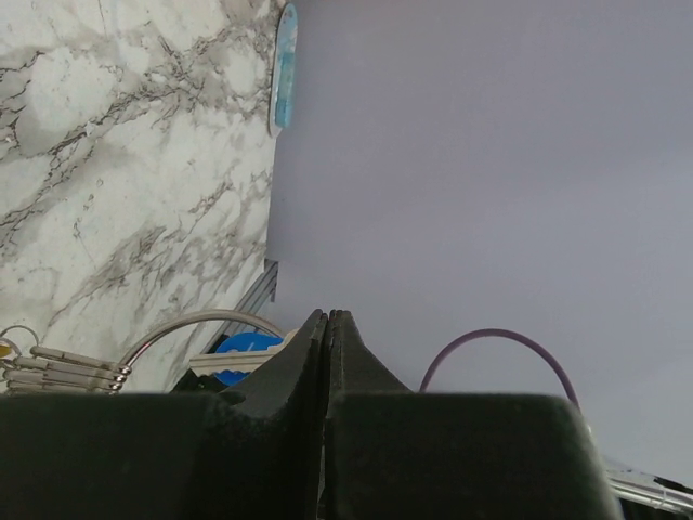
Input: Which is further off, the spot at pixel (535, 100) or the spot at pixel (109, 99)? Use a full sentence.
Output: Of the spot at pixel (535, 100) and the spot at pixel (109, 99), the one sitting further away is the spot at pixel (535, 100).
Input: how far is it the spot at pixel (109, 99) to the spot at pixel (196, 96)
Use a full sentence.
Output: The segment joining the spot at pixel (109, 99) and the spot at pixel (196, 96) has a length of 11.4 cm.
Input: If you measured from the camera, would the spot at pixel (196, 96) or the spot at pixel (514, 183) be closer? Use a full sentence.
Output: Between the spot at pixel (196, 96) and the spot at pixel (514, 183), the one that comes first in depth is the spot at pixel (196, 96).
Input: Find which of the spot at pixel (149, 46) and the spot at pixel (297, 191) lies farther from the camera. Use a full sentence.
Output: Measured from the camera, the farther of the spot at pixel (149, 46) and the spot at pixel (297, 191) is the spot at pixel (297, 191).
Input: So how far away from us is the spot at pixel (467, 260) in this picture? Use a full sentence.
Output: The distance between the lens and the spot at pixel (467, 260) is 69.3 cm.
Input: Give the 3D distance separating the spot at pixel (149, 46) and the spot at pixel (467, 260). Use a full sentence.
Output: As the crow flies, the spot at pixel (149, 46) to the spot at pixel (467, 260) is 53.8 cm.
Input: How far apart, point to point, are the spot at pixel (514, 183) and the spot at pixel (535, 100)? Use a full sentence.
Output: The segment joining the spot at pixel (514, 183) and the spot at pixel (535, 100) has a length of 11.6 cm.
